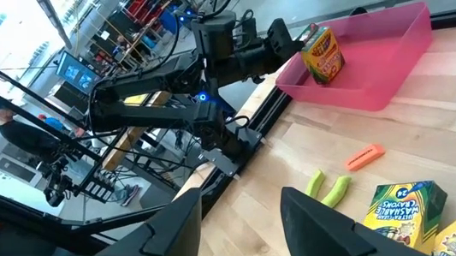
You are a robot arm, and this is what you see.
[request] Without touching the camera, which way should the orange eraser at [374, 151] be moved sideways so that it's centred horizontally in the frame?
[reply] Left.
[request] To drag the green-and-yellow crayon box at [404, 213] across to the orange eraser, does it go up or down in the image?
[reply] Up.
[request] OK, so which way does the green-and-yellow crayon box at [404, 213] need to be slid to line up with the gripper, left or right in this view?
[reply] Left.
